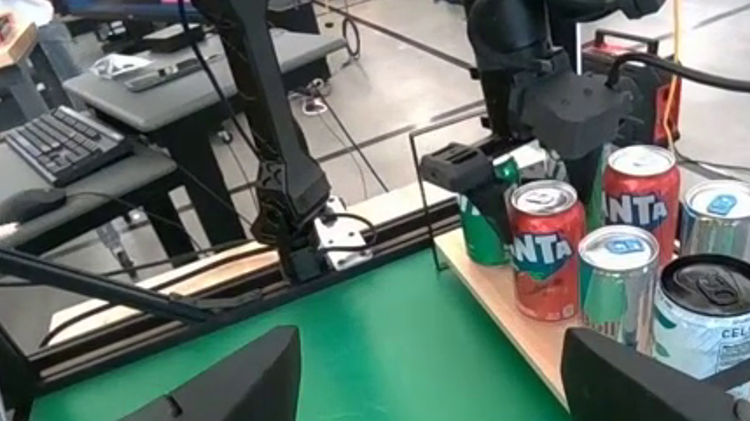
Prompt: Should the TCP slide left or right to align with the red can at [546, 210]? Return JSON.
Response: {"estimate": "right"}

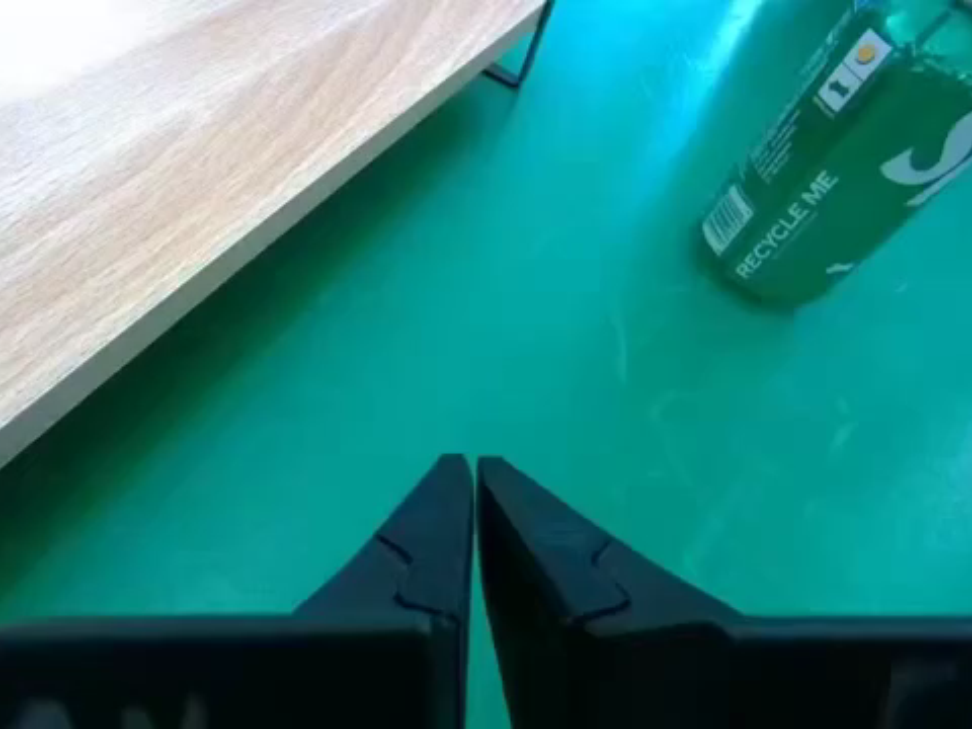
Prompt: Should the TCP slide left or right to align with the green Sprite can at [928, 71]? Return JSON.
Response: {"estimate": "right"}

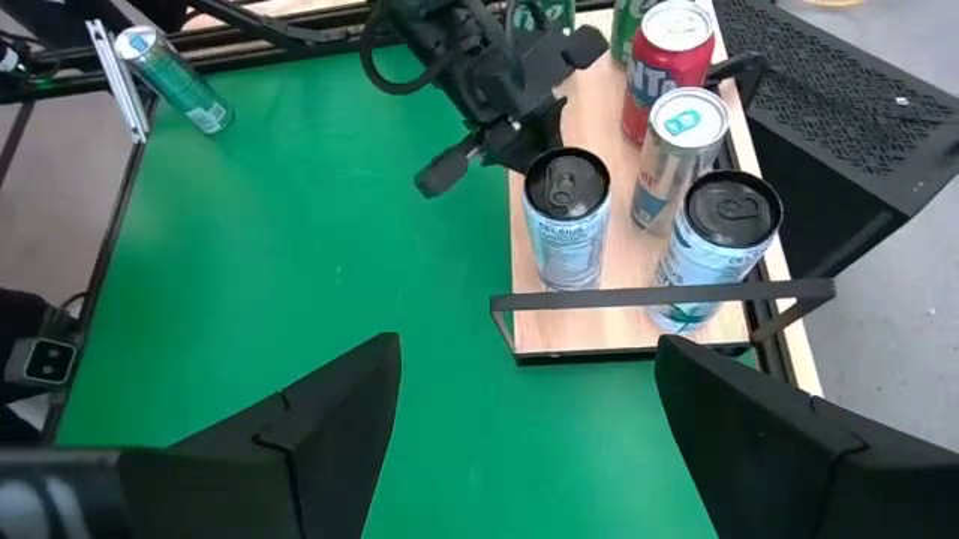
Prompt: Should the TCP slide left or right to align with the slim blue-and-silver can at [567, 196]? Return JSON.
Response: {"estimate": "right"}

